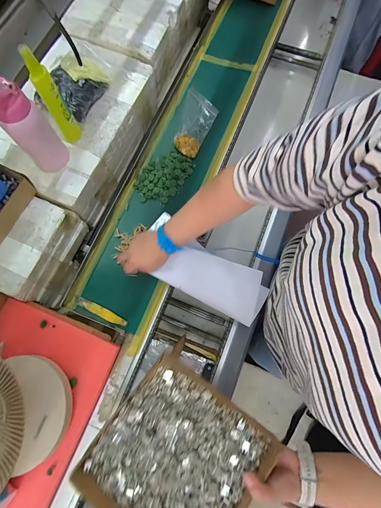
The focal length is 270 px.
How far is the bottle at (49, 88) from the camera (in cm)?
56.9
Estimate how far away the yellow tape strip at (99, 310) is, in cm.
60.3
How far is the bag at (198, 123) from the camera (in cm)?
66.8
